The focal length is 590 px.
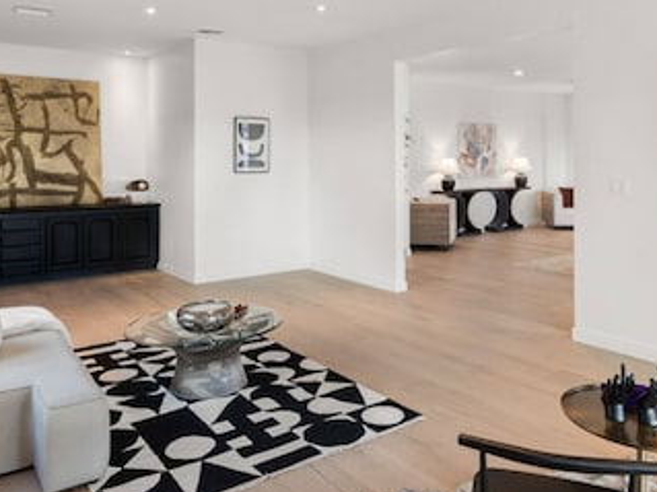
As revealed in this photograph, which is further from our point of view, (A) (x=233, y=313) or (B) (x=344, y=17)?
(B) (x=344, y=17)

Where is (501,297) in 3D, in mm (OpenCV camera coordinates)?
(1711, 480, 5870)

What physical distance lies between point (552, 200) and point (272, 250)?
6.66 meters

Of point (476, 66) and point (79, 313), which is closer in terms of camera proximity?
point (79, 313)

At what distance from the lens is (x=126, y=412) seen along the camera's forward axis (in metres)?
3.41

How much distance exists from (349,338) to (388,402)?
4.03ft

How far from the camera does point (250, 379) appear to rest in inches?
151

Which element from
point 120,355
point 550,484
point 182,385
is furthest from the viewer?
point 120,355

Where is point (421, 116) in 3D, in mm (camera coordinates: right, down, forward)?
(1615, -2263, 9980)

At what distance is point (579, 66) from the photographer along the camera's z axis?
4.06m

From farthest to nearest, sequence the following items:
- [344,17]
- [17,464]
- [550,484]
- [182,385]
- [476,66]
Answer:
1. [476,66]
2. [344,17]
3. [182,385]
4. [17,464]
5. [550,484]

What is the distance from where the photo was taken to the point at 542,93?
38.1 ft

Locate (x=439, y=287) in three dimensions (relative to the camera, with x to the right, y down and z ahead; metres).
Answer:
(1.20, 0.41, 6.40)

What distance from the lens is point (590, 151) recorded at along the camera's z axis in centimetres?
411

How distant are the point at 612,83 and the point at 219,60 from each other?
4109 mm

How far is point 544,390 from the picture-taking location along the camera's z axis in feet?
11.8

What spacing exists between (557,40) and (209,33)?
153 inches

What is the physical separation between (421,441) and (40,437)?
169 cm

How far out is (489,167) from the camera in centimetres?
1102

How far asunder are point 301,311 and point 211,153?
217 centimetres

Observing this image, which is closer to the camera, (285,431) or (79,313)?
(285,431)

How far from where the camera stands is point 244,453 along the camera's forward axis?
2954mm

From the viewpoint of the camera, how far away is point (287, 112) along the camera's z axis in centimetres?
696
